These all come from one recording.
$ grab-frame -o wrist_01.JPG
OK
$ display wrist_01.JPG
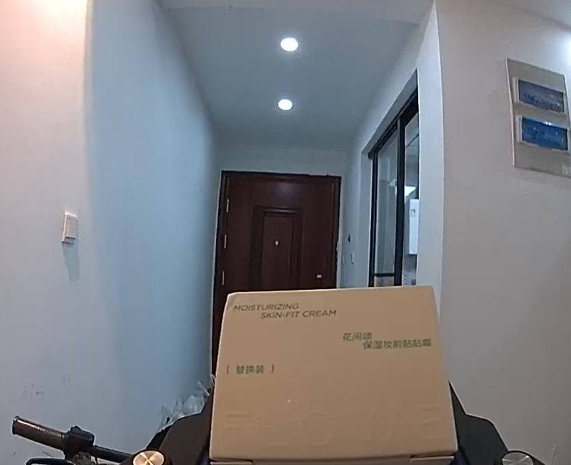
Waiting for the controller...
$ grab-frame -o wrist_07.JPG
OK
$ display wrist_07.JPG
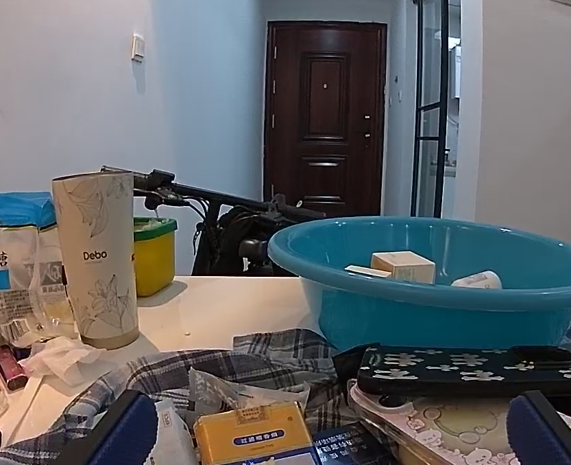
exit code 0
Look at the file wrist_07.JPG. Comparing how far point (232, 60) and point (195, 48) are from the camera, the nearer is point (195, 48).
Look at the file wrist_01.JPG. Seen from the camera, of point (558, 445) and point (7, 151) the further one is point (558, 445).
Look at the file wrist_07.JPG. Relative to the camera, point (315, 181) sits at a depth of 4.12 meters.
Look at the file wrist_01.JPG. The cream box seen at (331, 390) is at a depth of 0.08 meters.
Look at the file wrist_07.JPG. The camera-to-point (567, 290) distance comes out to 0.23 meters.
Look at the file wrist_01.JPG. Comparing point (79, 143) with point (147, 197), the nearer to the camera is point (79, 143).
